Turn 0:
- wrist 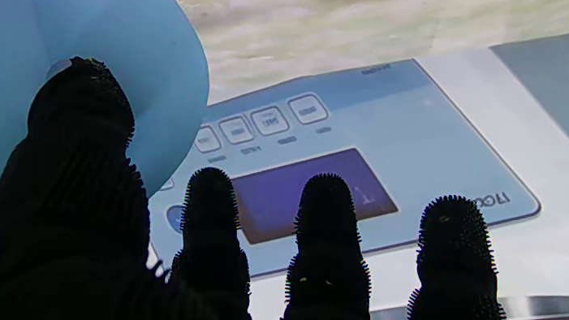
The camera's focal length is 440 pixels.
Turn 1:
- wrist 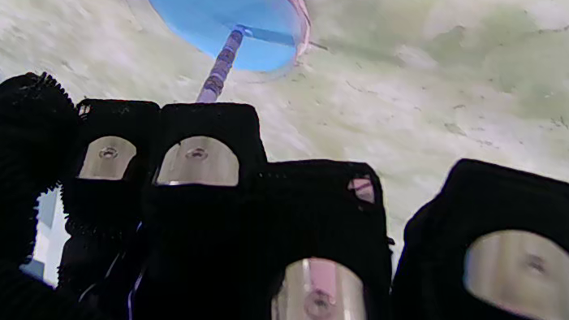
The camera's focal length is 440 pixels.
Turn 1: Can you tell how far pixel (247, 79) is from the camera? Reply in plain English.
Approximately 26.1 centimeters.

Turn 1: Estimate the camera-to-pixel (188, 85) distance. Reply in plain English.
I'd say 29.8 centimeters.

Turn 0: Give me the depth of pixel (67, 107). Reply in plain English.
The depth is 8.4 centimeters.

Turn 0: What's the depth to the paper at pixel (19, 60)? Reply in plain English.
Roughly 10.5 centimeters from the viewpoint.

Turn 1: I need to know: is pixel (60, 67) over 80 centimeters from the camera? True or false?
False

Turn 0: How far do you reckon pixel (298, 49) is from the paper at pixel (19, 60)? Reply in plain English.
They're about 21.2 centimeters apart.

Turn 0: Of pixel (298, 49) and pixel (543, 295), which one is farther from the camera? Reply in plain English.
Pixel (543, 295), I'd say.

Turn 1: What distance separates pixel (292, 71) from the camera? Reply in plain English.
About 23.5 centimeters from the camera.

